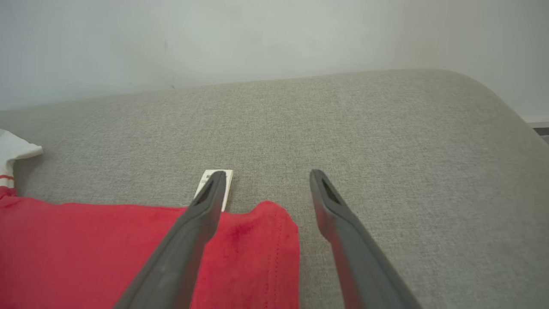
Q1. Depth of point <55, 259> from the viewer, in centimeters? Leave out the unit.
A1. 14

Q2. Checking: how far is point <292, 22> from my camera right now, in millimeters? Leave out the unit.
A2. 373

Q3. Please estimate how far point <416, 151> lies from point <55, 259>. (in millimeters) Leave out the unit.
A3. 290

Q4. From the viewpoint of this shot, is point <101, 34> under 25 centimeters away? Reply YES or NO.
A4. NO

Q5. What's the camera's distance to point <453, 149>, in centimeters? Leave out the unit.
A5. 18

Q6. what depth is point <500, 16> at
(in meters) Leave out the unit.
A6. 0.35

